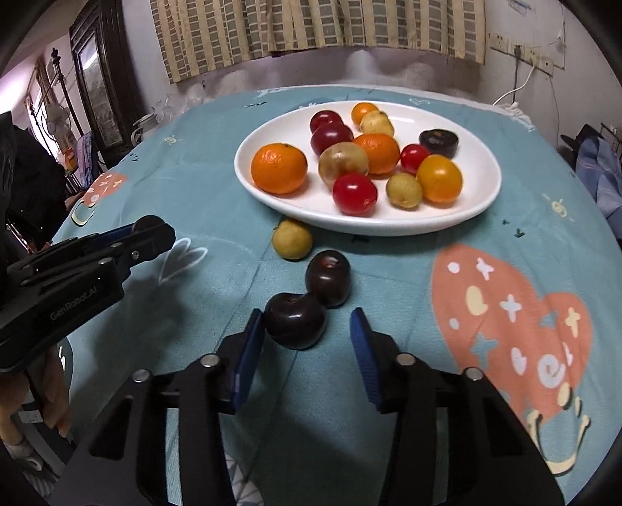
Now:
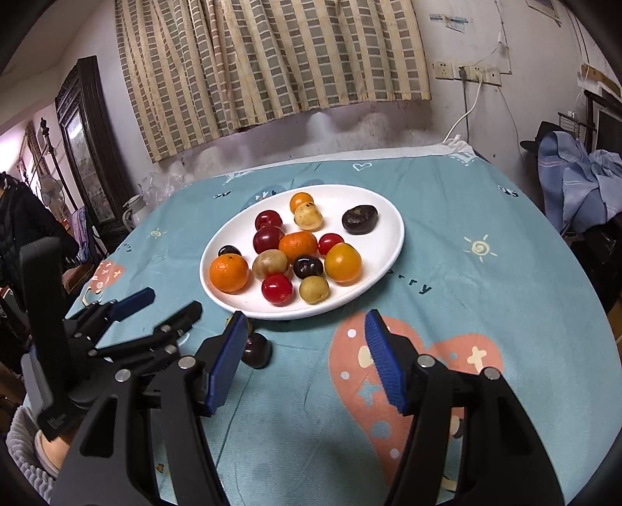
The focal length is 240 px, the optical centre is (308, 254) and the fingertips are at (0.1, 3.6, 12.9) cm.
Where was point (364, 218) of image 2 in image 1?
[448, 141]
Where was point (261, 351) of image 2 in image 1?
[344, 279]
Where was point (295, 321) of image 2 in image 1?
[377, 241]
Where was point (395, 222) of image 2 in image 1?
[484, 154]
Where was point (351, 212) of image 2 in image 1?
[430, 132]
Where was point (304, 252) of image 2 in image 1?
[388, 156]
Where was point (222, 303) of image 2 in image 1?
[275, 201]
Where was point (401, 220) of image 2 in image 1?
[491, 153]
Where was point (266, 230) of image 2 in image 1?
[331, 127]
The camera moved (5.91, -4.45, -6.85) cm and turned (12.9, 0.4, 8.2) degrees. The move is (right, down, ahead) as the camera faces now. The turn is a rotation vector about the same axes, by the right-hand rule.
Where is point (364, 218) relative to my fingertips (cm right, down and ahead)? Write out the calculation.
In image 1: (448, 141)
Lens distortion: too large to triangulate
Depth by eye ≈ 28.9 cm
Right of the camera ≈ 7.0 cm
Down from the camera ≈ -4.4 cm
From the fingertips = (right, down, depth) − fingertips = (7.0, -4.4, 28.9) − (0.1, 3.6, 12.9) = (6.9, -8.0, 16.0) cm
Would closing now pinch that exact spot? no
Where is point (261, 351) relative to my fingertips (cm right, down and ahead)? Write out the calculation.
In image 1: (344, 279)
Lens distortion: small
Without the rotation = (344, 279) rotated by (-12.9, -0.4, -8.2) degrees = (351, 330)
Shift in x = 351 − 261 = 90 px
Pixels from centre = 351 − 308 = 43 px
Depth = (focal length × move right − pixels from centre × move ahead) ÷ shift = (240 × 5.91 − 43 × (-6.85)) ÷ 90 = (1418.4 − (-294.55)) ÷ 90 = 1712.95 ÷ 90 = 19.0 cm
Right of the camera ≈ -4.0 cm
Down from the camera ≈ 8.3 cm
From the fingertips = (right, down, depth) − fingertips = (-4.0, 8.3, 19.0) − (0.1, 3.6, 12.9) = (-4.1, 4.7, 6.1) cm
Would closing now pinch that exact spot? no
